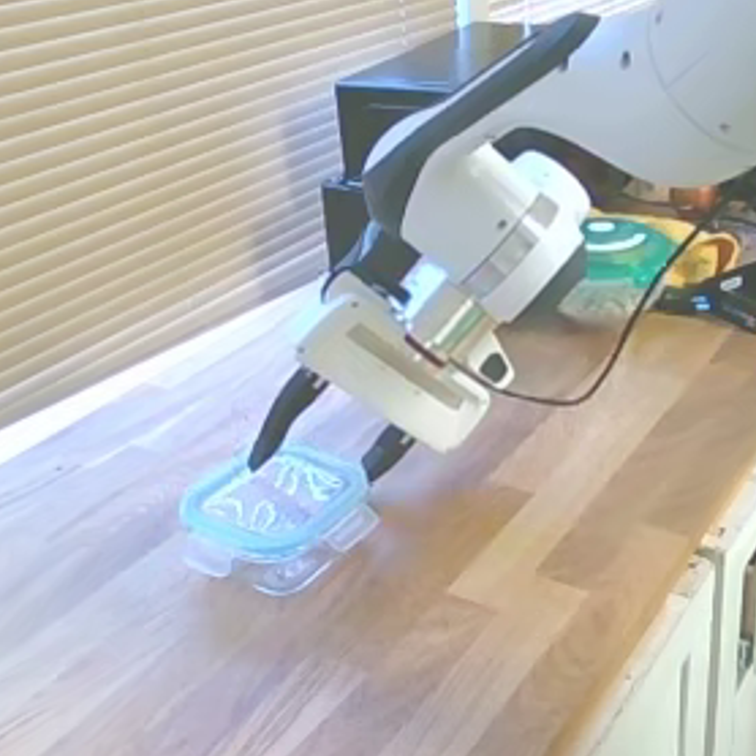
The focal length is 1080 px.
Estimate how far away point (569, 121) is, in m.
0.643
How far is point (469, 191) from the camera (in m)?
0.760
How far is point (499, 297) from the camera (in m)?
0.785
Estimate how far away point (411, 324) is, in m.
0.867
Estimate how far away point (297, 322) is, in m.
0.850
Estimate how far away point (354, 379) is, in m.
0.878
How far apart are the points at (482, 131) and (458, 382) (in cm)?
28.2
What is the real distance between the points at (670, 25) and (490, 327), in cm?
35.3
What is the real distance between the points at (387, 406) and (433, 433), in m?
0.057
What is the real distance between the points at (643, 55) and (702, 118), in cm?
5.1
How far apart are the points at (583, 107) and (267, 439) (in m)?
0.412
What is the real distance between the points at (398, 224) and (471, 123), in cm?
11.1
